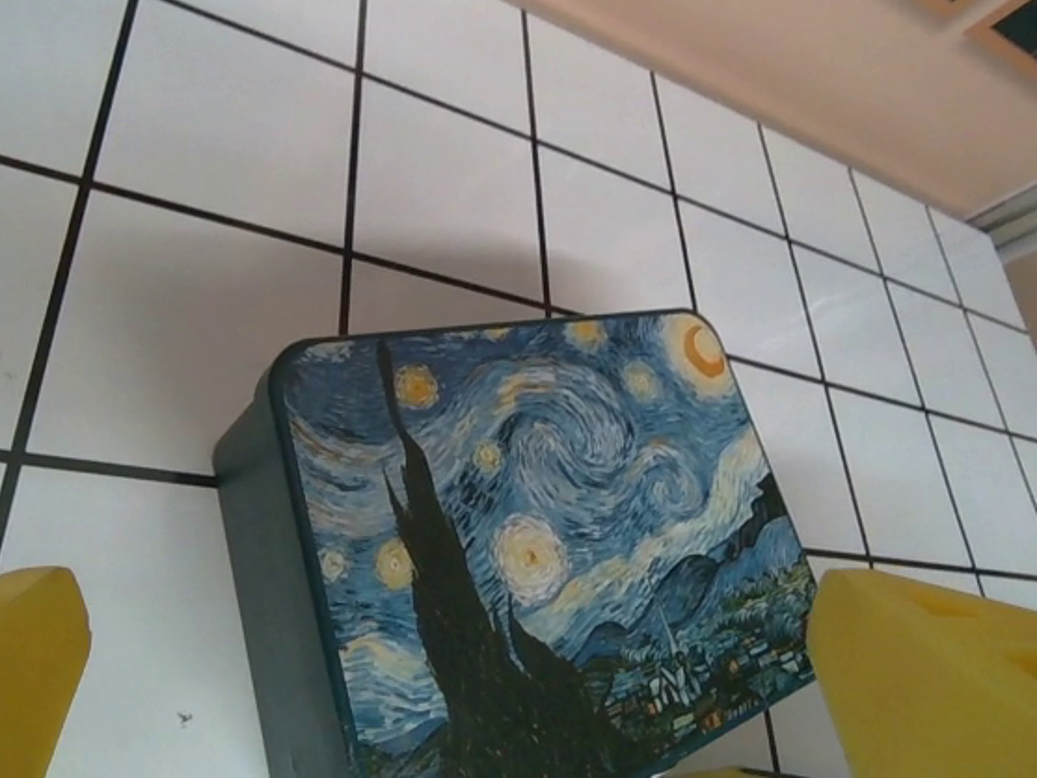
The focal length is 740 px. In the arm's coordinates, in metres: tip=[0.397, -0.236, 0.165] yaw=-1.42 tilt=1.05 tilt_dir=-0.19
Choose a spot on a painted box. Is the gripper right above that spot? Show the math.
Painted box: pixel (518, 555)
Going straight down, the gripper lands at: (175, 673)
Gap right in the picture ~ 0.068 m
Gap up in the picture ~ 0.027 m
Picture right, in the arm's axes = (cos(yaw), sin(yaw)) = (cos(-1.42), sin(-1.42)) = (0.150, -0.989)
Picture up, in the arm's axes = (-sin(yaw), cos(yaw)) = (0.989, 0.150)
Move = gap right * picture right + gap up * picture up = 0.068 * (0.150, -0.989) + 0.027 * (0.989, 0.150) = (0.037, -0.063) m
Goal = tip + move = (0.397, -0.236) + (0.037, -0.063) = (0.434, -0.299) m
Length of the move = sqrt(0.037**2 + (-0.063)**2) = 0.073 m
Lined up (within 0.02 m)? 0.073 >= 0.02, so no
